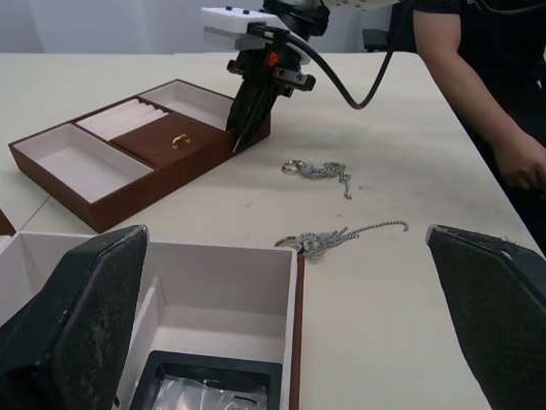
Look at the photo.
Which is closer to the camera if you compare the spot at (132, 139) and the spot at (481, 107)? Answer in a sentence. Looking at the spot at (132, 139) and the spot at (481, 107), the camera sits closer to the spot at (132, 139).
depth of the spot at (71, 332)
Roughly is fine. Answer in a sentence. Measured from the camera, the spot at (71, 332) is 6 cm away.
Which one is more in the foreground, the spot at (94, 117) or the spot at (188, 181)? Answer in a sentence. Between the spot at (94, 117) and the spot at (188, 181), the one that comes first in depth is the spot at (188, 181).
Say the depth of the spot at (22, 188). Roughly is fine. Answer in a sentence. The range from the camera to the spot at (22, 188) is 37 cm.
